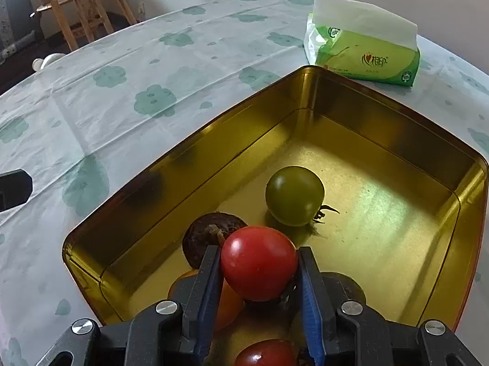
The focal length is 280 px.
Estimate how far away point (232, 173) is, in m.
0.211
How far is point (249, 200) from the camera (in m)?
0.196
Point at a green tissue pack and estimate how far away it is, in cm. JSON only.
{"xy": [366, 58], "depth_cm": 28.0}
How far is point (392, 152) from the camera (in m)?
0.227
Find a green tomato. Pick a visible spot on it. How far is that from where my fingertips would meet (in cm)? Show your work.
Where the fingertips would meet: pixel (259, 258), depth ≈ 12.9 cm
Green tomato: pixel (295, 196), depth ≈ 16.6 cm
Forward = object depth - fingertip depth = 16.6 - 12.9 = 3.7 cm
Right of the fingertips ≈ 2.1 cm
Down from the fingertips ≈ -2.7 cm
Distance = √(forward² + right² + down²) = √(3.7² + 2.1² + (-2.7)²) = 5.0 cm
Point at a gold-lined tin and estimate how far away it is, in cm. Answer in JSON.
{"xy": [416, 140], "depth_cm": 20.3}
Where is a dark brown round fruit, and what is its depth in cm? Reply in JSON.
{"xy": [205, 232], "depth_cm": 15.0}
